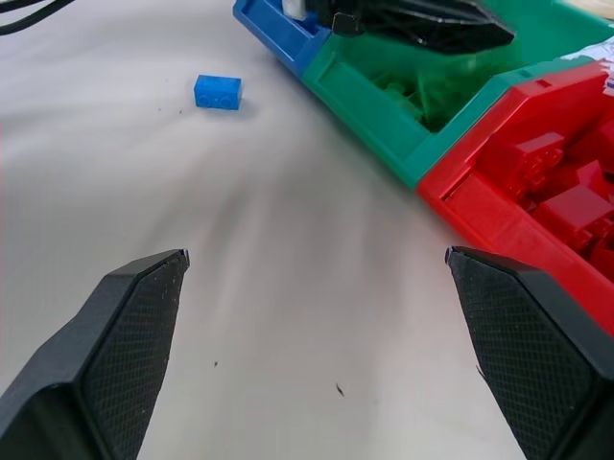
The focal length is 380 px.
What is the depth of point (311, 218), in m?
0.21
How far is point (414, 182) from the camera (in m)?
0.20
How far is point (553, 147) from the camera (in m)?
0.18
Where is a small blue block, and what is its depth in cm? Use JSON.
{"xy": [214, 91], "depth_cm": 26.1}
